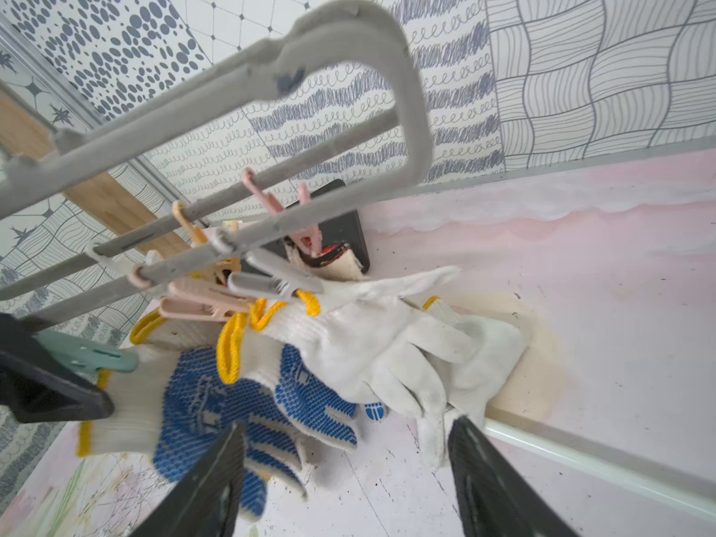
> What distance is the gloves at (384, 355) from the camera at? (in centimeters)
Approximately 24.3cm.
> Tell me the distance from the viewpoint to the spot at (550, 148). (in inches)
17.7in from the camera.
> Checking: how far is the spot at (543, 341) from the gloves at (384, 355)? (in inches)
The distance is about 7.2in.
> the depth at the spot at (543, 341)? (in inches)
That's 12.6in.
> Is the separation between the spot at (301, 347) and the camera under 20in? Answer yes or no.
yes
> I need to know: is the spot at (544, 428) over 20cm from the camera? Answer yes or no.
yes
